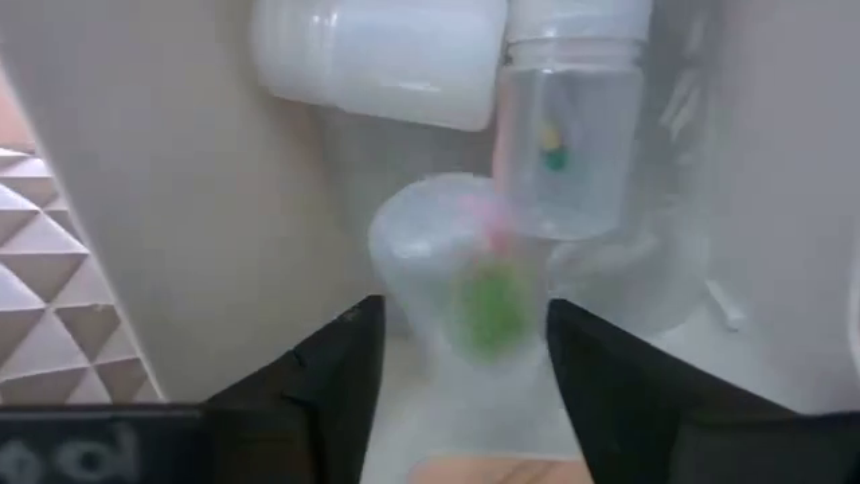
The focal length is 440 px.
To bring the tool in line with the bottle at column 571, row 81, nudge it right.
The camera sees the bottle at column 571, row 81 at a depth of 3.6 inches.
